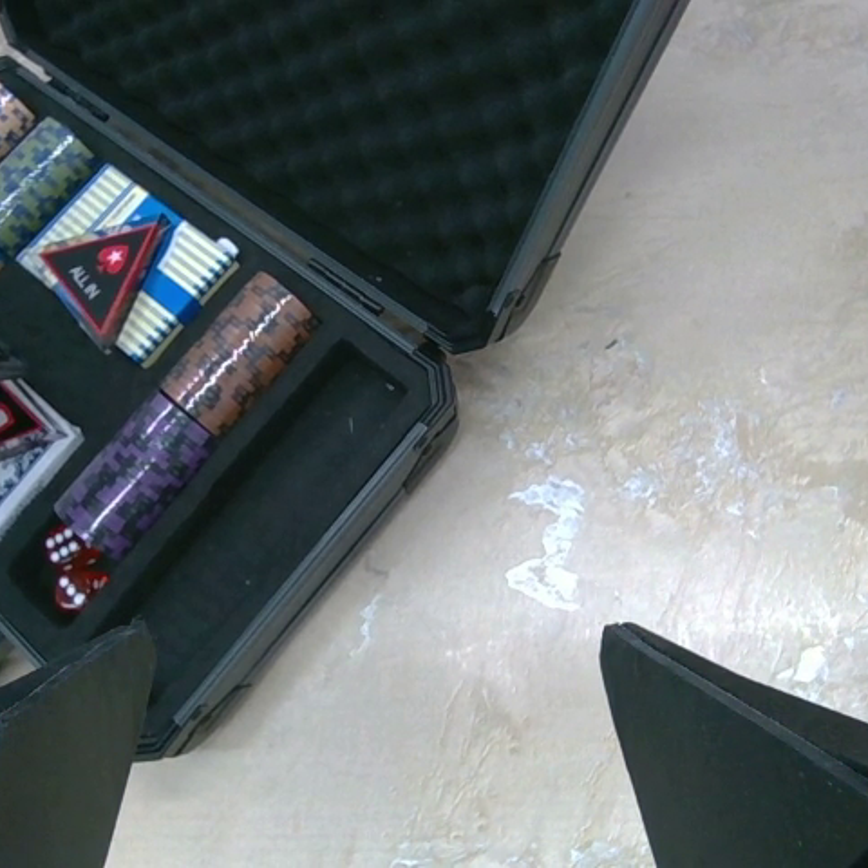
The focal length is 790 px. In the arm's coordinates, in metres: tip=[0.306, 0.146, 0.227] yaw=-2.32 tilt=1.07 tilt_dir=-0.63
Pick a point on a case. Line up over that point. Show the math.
Case: at (371, 136)
Spot straight below the gripper: (484, 676)
Gap right in the image: about -0.029 m
Gap up in the image: about 0.220 m
Image right, in the arm's axes = (cos(yaw), sin(yaw)) = (cos(-2.32), sin(-2.32)) = (-0.681, -0.732)
Image up, in the arm's axes = (-sin(yaw), cos(yaw)) = (0.732, -0.681)
Move = gap right * image right + gap up * image up = -0.029 * (-0.681, -0.732) + 0.220 * (0.732, -0.681) = (0.181, -0.129) m
Target = tip + move = (0.306, 0.146) + (0.181, -0.129) = (0.487, 0.017) m
Distance to move = sqrt(0.181^2 + (-0.129)^2) = 0.222 m
Already lined up (within 0.02 m)? 0.222 >= 0.02, so no
